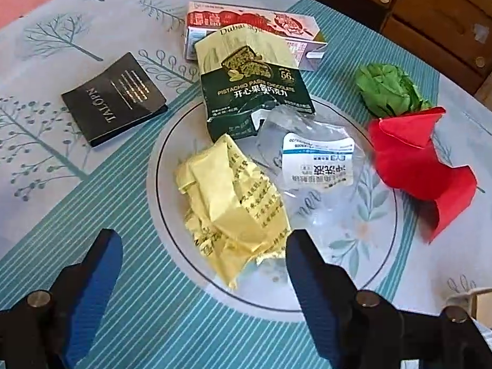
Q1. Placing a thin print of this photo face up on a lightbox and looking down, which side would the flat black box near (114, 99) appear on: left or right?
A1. left

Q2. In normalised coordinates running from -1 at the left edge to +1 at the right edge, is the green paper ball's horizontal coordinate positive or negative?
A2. positive

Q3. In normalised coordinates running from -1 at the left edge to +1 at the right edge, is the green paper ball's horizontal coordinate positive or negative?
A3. positive

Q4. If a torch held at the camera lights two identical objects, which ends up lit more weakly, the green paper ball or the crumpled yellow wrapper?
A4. the green paper ball

